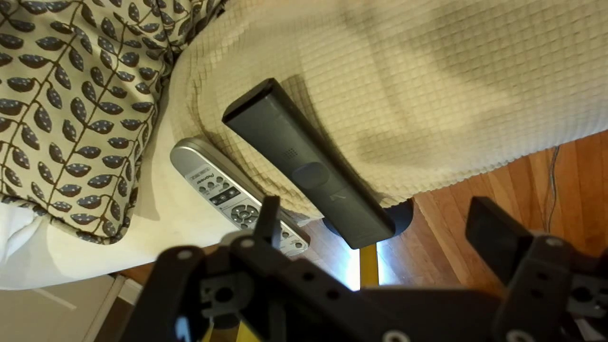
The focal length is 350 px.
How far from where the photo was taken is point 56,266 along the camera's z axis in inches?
19.28

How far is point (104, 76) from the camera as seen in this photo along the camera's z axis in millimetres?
329

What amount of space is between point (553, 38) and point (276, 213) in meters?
0.22

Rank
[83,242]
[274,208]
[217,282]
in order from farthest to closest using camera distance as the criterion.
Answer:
1. [83,242]
2. [274,208]
3. [217,282]

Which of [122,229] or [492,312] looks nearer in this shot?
[492,312]

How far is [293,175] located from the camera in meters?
0.30

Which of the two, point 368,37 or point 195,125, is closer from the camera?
point 368,37

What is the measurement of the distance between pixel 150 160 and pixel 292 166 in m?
0.17

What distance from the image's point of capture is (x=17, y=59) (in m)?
0.29

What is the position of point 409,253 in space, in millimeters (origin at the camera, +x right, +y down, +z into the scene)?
(481, 382, 1640)

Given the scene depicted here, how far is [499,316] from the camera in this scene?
7.5 centimetres

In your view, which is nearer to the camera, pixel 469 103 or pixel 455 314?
pixel 455 314

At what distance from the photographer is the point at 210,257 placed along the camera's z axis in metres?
0.12

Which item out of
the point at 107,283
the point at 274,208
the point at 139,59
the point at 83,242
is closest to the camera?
the point at 274,208

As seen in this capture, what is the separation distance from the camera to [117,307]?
1849 millimetres

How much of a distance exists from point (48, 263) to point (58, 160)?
265 millimetres

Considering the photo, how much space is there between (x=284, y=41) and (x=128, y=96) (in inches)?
6.58

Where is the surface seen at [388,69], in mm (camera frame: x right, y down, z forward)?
(61, -77, 261)

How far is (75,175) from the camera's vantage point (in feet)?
1.03

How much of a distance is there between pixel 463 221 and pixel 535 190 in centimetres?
28.3

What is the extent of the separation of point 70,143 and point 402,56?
0.29 m

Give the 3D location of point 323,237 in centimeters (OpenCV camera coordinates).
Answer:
(7.8, 30.4, 161.5)

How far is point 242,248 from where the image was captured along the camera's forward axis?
11.2 cm
